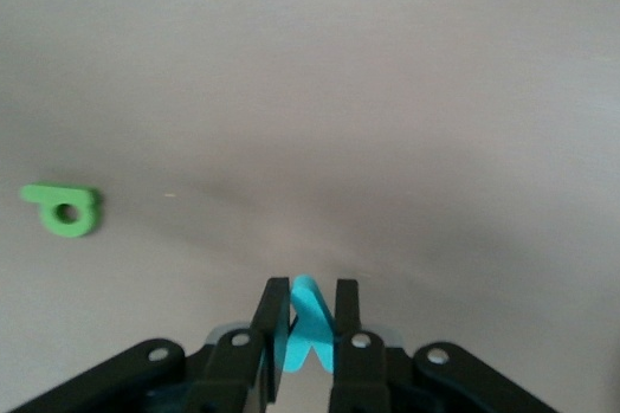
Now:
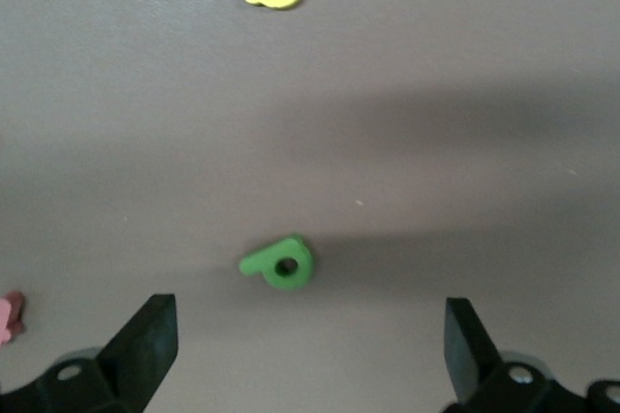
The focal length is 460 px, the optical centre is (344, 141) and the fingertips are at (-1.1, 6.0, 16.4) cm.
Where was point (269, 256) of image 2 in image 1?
[54, 196]
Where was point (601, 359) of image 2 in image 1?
out of view
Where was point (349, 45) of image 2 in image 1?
[238, 56]
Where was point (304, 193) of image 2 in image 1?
[124, 159]
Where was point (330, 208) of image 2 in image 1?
[140, 185]
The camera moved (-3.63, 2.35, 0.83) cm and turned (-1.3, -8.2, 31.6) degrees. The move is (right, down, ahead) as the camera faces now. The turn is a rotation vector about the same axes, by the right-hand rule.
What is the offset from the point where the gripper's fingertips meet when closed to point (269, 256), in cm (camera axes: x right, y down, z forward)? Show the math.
Match in image 1: (54, 196)
Lens distortion: small
With the camera's turn undone = (54, 196) rotated by (1.3, 8.2, -31.6) degrees = (199, 299)
Disparity in x = 199 - 269 = -70 px
Pixels from centre = 199 - 344 = -145 px
Depth = (focal length * move right - pixels from centre * move ahead) / disparity = (460 * (-3.63) - (-145) * 0.83) / (-70) = (-1669.8 - (-120.35)) / (-70) = -1549.45 / (-70) = 22.1 cm
Right of the camera = (x - centre x) * depth / focal length = (269 - 344) * 22.1 / 460 = -3.6 cm
Down from the camera = (y - centre y) * depth / focal length = (256 - 141) * 22.1 / 460 = 5.5 cm
Offset = (right, down, depth) - fingertips = (-3.6, 5.5, 22.1) - (-1.1, 6.0, 16.4) = (-2.5, -0.5, 5.7) cm
Is that point where the fingertips would close? no
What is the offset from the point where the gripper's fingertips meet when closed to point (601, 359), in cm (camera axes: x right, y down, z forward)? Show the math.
Match in image 1: out of view, so can't triangulate
Estimated depth ≈ 23.3 cm
Right of the camera ≈ 13.2 cm
Down from the camera ≈ 11.2 cm
Offset = (right, down, depth) - fingertips = (13.2, 11.2, 23.3) - (-1.1, 6.0, 16.4) = (14.3, 5.2, 6.9) cm
Is that point where the fingertips would close? no
